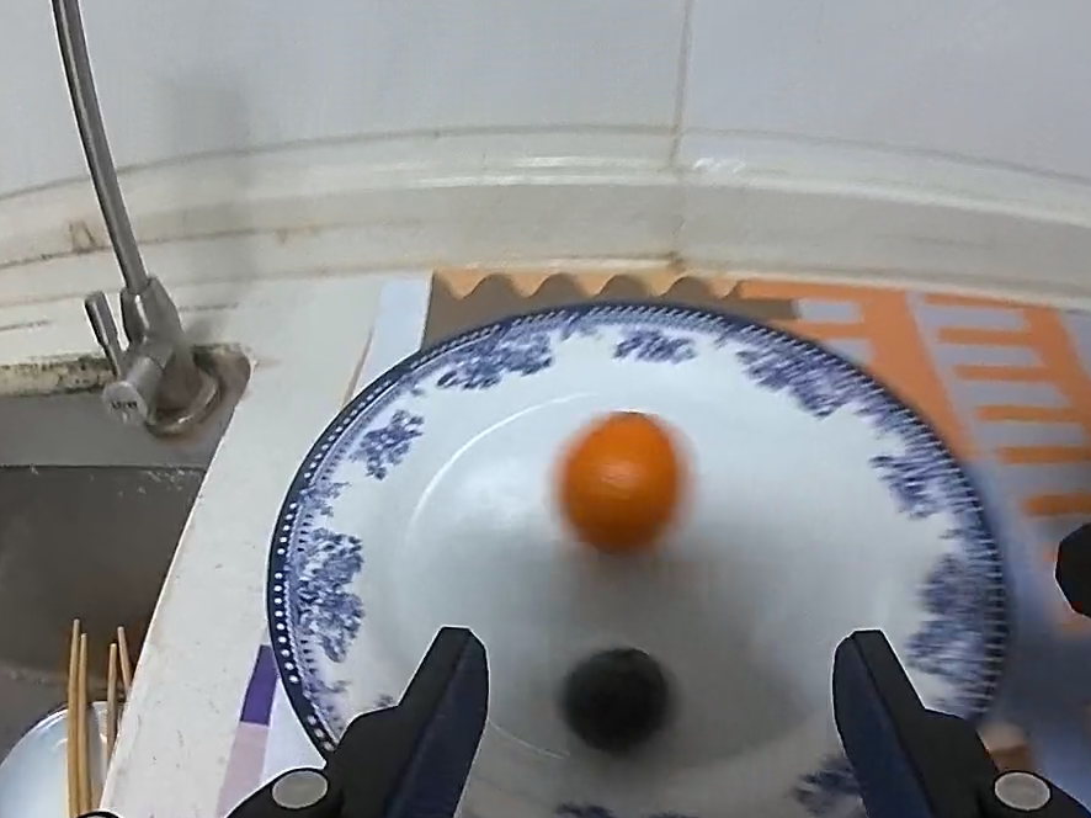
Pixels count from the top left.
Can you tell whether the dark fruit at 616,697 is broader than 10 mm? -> yep
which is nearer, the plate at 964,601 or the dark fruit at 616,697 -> the dark fruit
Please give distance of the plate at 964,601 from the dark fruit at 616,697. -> 0.106 m
